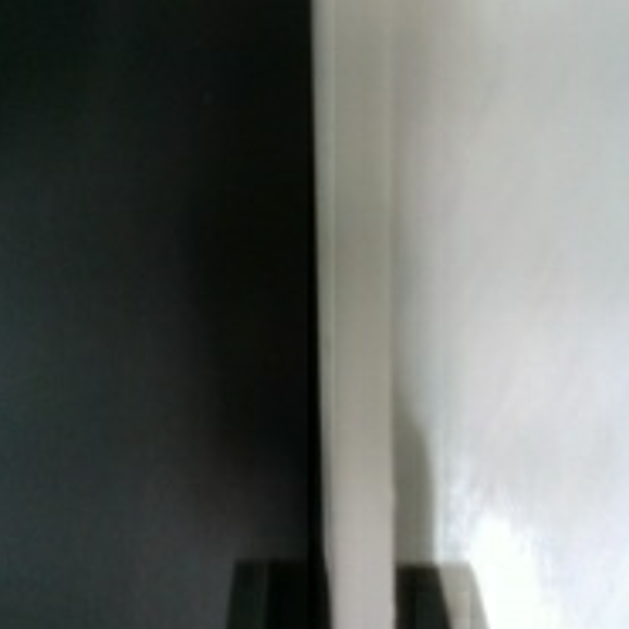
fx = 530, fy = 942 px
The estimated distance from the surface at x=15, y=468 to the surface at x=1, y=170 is 3.0 cm.
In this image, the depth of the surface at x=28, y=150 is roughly 8.8 cm.
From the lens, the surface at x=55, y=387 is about 9.4 cm away.
